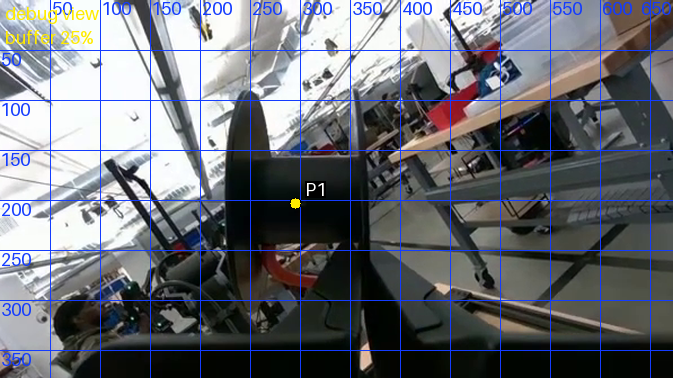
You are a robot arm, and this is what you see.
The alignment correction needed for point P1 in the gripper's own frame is 2.0 centimeters to the left and 1.2 centimeters up.
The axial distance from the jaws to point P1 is 1.6 centimeters.
